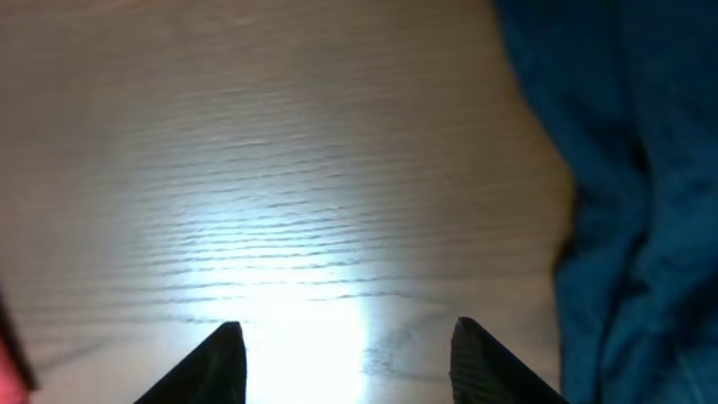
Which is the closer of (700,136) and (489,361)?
(489,361)

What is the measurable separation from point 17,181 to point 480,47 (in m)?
0.240

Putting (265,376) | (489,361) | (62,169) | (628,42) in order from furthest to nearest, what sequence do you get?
(265,376)
(62,169)
(628,42)
(489,361)

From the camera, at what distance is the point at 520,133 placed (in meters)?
0.236

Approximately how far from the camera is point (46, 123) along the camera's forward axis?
0.220 meters

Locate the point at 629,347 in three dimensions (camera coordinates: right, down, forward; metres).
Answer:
(0.147, 0.079, 0.258)

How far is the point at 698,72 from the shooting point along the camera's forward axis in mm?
212

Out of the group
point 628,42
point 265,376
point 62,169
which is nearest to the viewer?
point 628,42

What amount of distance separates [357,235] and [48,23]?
0.179 metres

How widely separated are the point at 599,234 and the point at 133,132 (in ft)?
0.772

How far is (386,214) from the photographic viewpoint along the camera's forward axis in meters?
0.245

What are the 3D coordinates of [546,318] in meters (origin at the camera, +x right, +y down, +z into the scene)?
(0.107, 0.066, 0.269)

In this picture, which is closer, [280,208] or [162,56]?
[162,56]

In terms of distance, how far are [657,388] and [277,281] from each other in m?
0.208

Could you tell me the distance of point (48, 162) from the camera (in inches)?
8.91

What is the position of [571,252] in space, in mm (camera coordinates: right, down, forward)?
(113, 27, 252)

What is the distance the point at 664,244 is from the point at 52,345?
32.8 cm

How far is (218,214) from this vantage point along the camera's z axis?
0.787ft

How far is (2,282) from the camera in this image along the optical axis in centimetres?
24.5

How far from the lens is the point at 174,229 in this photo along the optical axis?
24.1 cm

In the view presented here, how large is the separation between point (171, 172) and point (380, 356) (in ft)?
0.505

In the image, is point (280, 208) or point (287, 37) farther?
point (280, 208)

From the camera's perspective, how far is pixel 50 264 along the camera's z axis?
0.796 feet
